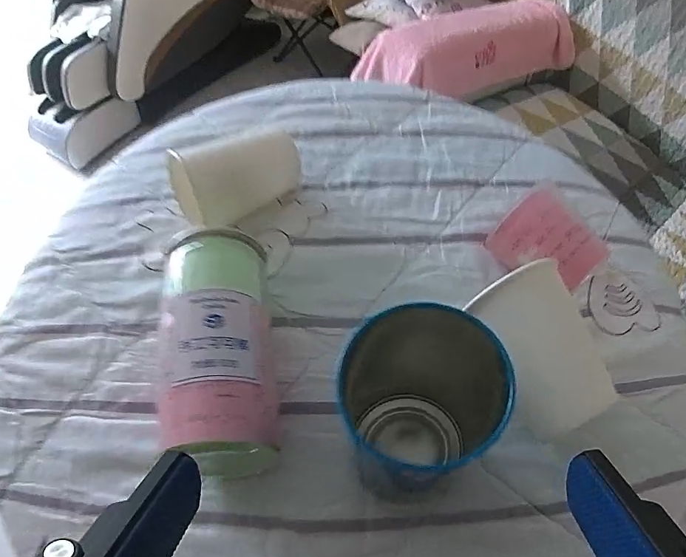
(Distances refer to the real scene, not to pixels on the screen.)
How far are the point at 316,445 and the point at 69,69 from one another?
5.356 ft

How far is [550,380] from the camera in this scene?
0.216m

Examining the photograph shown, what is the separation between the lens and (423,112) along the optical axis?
16.82 inches

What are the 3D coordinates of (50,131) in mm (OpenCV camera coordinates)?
(-1157, -604, 1465)

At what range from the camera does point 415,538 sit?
215 millimetres

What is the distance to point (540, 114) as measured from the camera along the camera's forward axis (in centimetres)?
99.8

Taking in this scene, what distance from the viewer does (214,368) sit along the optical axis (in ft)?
0.696

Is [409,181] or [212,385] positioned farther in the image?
[409,181]

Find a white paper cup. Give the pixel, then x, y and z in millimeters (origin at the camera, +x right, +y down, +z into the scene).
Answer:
(545,348), at (106, 35, 219)

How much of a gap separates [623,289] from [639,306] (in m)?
0.019

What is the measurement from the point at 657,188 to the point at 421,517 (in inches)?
40.19

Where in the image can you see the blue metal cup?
[425,389]

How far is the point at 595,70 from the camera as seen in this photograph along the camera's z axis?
1.003 metres

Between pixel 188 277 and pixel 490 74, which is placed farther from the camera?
pixel 490 74

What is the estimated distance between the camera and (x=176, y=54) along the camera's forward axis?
5.017 ft

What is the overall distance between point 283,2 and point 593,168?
128.2cm

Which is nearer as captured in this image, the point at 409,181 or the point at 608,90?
the point at 409,181

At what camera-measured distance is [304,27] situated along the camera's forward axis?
6.053 ft

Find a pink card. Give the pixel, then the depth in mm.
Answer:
(545, 238), 268 mm

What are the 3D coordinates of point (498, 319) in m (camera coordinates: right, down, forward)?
(0.080, 0.020, 0.224)
